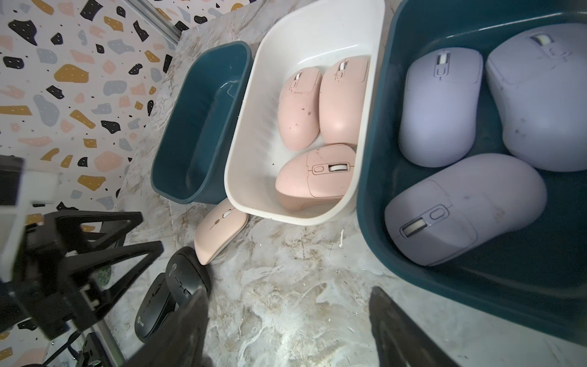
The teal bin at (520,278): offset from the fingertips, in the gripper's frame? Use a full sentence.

It's 0.166 metres right, 0.035 metres down and 0.042 metres forward in the gripper's frame.

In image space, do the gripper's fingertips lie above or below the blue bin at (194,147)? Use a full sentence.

The gripper's fingertips appear below the blue bin at (194,147) in the camera image.

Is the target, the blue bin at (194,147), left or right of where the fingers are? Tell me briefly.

Left for the blue bin at (194,147).

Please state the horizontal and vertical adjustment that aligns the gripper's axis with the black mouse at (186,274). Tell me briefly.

It's 0.152 metres left and 0.159 metres down.

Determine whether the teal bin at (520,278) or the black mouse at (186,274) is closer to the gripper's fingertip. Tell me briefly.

I'd say the teal bin.

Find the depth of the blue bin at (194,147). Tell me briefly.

About 0.394 metres.

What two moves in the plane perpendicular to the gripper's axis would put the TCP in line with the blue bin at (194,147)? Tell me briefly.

The gripper should go 0.184 metres left and 0.032 metres down.

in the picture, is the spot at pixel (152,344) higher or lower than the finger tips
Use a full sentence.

The spot at pixel (152,344) is lower in the picture.

